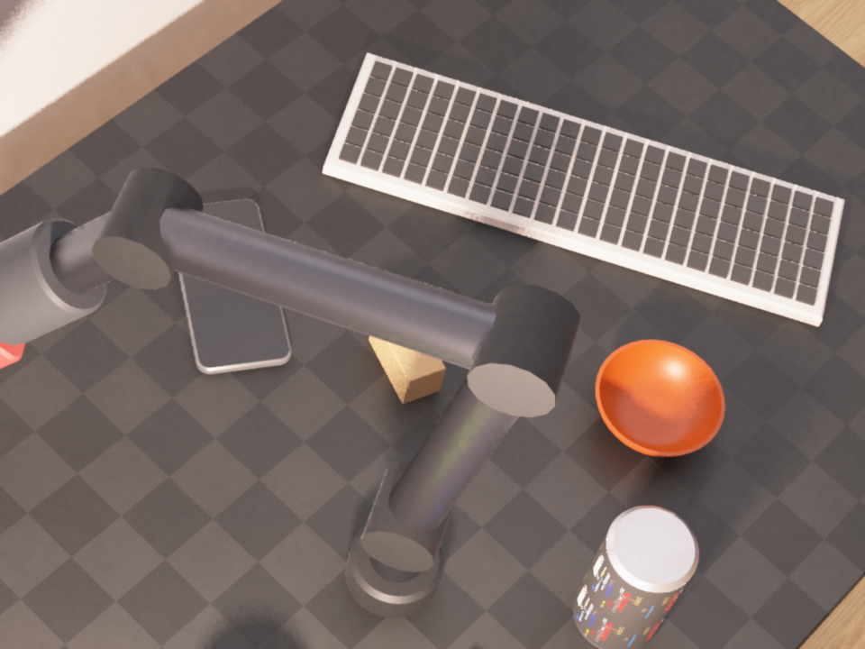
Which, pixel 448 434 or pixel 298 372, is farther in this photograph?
pixel 298 372

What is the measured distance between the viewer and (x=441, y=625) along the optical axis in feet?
4.566

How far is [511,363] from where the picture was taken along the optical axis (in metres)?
1.068

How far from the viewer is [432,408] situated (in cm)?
148.6

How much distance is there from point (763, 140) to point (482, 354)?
674 mm

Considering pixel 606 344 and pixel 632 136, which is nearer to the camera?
pixel 606 344

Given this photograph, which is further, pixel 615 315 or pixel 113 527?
pixel 615 315

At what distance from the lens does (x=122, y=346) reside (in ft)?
4.838

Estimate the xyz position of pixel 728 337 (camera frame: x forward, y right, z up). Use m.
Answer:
(1.561, 0.245, -0.011)

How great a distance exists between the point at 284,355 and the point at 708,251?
1.221ft

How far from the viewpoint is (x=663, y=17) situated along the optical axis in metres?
1.734

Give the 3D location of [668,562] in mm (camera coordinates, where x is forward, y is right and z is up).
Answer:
(1309, 163, -165)

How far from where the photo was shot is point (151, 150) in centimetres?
157.5

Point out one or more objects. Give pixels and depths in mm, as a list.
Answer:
- keyboard (588, 188): 1602 mm
- can (635, 578): 1299 mm

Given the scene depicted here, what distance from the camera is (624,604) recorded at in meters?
1.326

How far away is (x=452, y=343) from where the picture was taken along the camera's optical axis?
1.102 m

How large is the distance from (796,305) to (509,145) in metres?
0.277

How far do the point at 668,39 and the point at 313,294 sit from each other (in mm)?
694
